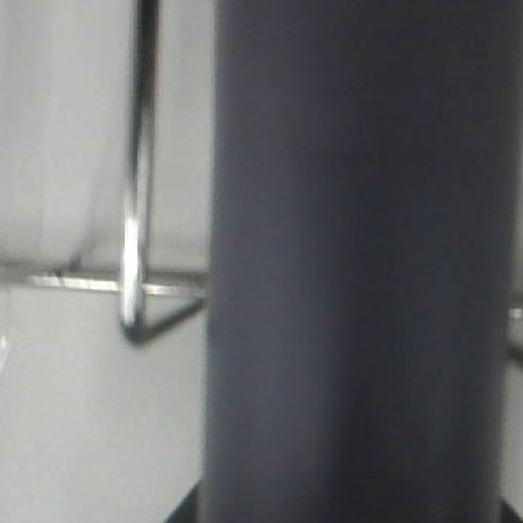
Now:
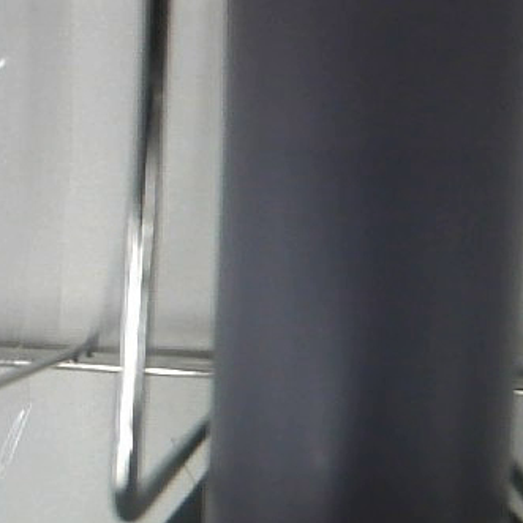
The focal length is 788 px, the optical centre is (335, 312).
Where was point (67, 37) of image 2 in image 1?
out of view
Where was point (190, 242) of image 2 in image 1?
[172, 164]
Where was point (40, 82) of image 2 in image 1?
[21, 1]
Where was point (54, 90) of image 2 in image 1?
[35, 9]
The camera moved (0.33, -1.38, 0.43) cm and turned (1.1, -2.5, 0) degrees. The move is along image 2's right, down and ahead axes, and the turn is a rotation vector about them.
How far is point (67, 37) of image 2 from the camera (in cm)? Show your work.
In image 1: out of view, so can't triangulate
Depth ≈ 16.5 cm
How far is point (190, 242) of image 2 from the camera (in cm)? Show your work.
In image 1: (172, 164)
Lens distortion: small
With the camera's turn undone = (172, 164) rotated by (-1.1, 2.5, 0) degrees = (208, 181)
Parallax in y = 181 - 242 = -61 px
Pixels from centre = 181 - 312 = -131 px
Depth = (focal length * move down - pixels from centre * move ahead) / parallax = (788 * (-1.38) - (-131) * 0.43) / (-61) = (-1087.44 - (-56.33)) / (-61) = -1031.11 / (-61) = 16.9 cm
